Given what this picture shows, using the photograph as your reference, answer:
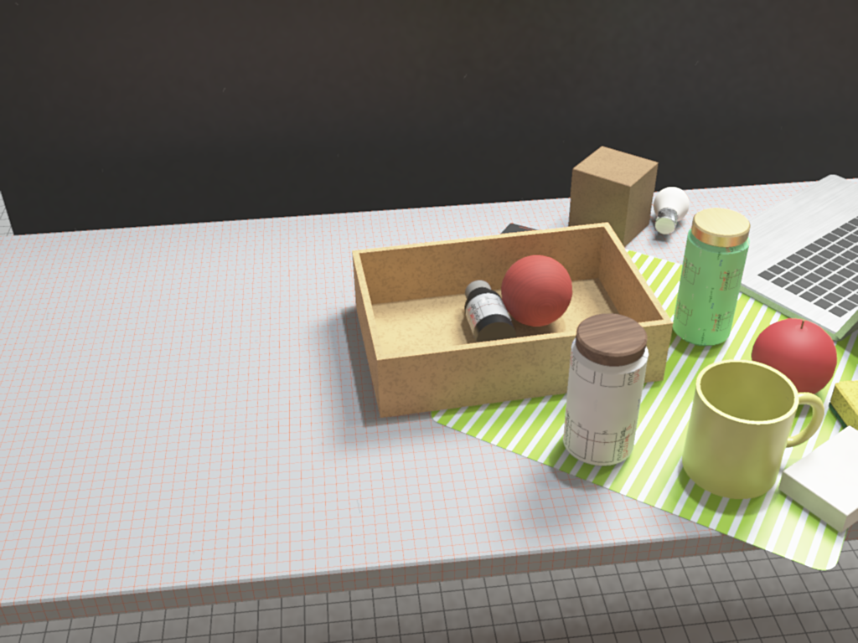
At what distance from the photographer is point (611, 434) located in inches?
35.69

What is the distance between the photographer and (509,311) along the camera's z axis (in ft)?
3.55

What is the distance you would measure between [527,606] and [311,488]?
824 mm

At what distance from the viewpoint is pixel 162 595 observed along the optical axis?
834 mm

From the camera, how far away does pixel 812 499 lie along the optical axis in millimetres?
880

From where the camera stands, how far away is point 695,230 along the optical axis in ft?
3.34

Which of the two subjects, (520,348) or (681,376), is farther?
(681,376)

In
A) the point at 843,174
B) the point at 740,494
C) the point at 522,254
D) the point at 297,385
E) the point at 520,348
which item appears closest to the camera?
the point at 740,494

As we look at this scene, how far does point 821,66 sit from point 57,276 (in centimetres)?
112.8

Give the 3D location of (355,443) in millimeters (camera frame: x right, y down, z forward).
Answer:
(-72, 119, 967)

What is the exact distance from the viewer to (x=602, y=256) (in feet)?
3.82

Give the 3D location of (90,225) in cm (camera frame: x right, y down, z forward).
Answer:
(-51.3, -14.6, 150.0)

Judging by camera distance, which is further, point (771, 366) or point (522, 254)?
point (522, 254)

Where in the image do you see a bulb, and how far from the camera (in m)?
[669,208], 1.257 m

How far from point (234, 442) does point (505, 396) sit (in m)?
0.28

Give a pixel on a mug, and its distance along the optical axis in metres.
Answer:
(741, 444), 0.863 metres

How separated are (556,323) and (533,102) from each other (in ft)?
1.57

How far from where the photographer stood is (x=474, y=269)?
114.6 centimetres

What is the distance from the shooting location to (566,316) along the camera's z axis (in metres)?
1.12
